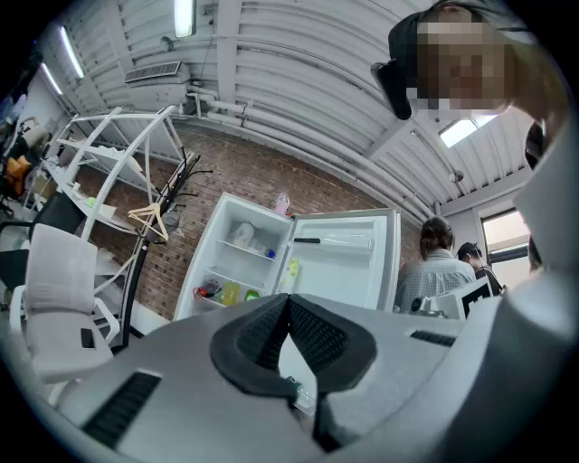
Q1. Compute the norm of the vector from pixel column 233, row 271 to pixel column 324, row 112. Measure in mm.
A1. 2025 mm

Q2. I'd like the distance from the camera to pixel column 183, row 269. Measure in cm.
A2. 107.2 cm

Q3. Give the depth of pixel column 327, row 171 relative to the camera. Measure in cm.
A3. 180.4 cm

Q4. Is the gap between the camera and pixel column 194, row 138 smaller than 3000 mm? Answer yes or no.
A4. yes

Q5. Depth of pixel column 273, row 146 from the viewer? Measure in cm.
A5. 165.0 cm

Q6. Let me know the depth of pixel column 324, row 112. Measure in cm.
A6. 135.1 cm

